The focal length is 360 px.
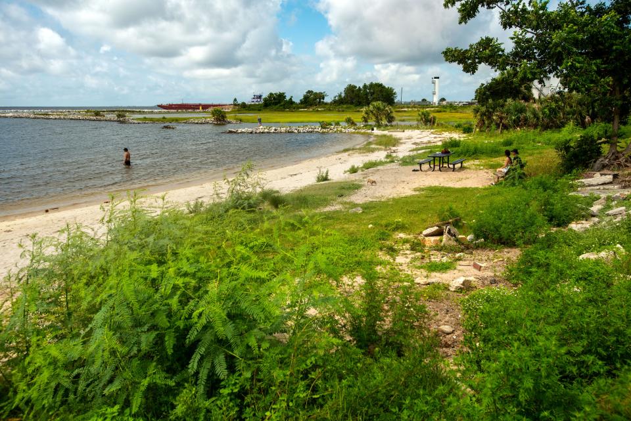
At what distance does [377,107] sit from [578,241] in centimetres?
6393

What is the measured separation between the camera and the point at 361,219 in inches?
426

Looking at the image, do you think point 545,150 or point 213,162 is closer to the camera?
point 545,150

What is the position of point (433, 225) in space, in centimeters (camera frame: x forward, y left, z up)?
(920, -306, -39)

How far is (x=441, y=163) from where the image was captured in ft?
65.3

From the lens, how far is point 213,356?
308 centimetres

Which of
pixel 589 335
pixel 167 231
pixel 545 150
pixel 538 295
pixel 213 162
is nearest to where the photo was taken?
pixel 589 335

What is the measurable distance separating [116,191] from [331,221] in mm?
17097

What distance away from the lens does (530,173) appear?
1382 cm

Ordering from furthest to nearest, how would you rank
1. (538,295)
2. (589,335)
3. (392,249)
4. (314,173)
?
(314,173) > (392,249) > (538,295) > (589,335)

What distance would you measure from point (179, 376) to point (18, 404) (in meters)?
1.53

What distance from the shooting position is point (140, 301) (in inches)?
126

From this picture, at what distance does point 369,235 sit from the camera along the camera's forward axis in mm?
8953

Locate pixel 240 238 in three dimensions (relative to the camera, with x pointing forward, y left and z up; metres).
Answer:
(4.56, 0.96, -0.35)

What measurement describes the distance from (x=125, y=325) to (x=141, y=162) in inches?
1339

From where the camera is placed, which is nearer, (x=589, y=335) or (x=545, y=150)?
(x=589, y=335)

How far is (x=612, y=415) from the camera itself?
220cm

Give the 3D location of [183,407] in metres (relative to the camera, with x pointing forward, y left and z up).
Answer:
(2.69, 1.00, -1.49)

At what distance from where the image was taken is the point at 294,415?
8.86 feet

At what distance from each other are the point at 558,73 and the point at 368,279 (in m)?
11.4

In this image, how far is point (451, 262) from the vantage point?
704 centimetres

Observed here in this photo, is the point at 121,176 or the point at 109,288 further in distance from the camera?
the point at 121,176

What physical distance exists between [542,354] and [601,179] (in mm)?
11374
